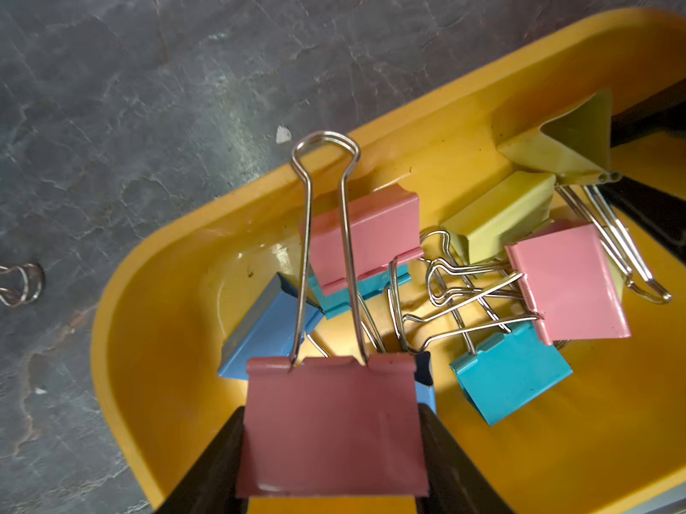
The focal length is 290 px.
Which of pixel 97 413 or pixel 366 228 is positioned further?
pixel 97 413

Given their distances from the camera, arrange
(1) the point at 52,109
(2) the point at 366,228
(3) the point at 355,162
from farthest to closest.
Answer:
(1) the point at 52,109, (2) the point at 366,228, (3) the point at 355,162

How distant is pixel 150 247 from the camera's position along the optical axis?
0.091 m

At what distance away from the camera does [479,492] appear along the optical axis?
6.2 centimetres

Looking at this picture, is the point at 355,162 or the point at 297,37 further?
the point at 297,37

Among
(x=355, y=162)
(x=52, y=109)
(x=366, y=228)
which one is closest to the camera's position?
(x=355, y=162)

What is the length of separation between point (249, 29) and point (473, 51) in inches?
4.70

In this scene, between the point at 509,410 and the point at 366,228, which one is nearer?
the point at 366,228

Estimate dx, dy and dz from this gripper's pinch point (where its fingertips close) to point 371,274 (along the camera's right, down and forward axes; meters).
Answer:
(0.016, -0.042, 0.037)

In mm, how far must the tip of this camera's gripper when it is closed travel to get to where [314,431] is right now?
17

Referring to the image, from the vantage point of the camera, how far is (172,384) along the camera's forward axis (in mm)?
124

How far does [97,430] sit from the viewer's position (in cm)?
16.3

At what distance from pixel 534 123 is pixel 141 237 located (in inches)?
8.16

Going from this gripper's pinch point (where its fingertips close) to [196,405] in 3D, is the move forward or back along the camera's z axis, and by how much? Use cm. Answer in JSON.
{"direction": "forward", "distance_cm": 3.8}

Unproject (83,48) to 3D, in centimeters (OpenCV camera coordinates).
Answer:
(-13.2, -9.9, 14.0)

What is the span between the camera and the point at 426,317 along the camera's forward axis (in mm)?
166

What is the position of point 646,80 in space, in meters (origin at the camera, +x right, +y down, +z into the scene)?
(0.115, -0.063, 0.113)

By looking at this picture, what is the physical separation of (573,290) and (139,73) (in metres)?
0.233

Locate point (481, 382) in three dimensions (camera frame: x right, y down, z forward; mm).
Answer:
(72, 62, 155)

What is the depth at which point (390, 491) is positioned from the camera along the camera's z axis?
0.076 meters

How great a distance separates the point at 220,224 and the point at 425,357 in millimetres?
117

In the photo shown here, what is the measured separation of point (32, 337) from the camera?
15.4 cm

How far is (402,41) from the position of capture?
0.153 m

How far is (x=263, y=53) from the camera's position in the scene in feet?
0.486

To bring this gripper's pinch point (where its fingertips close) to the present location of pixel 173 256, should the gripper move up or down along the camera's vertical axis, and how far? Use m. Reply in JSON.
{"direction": "up", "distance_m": 0.050}

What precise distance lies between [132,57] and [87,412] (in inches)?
7.30
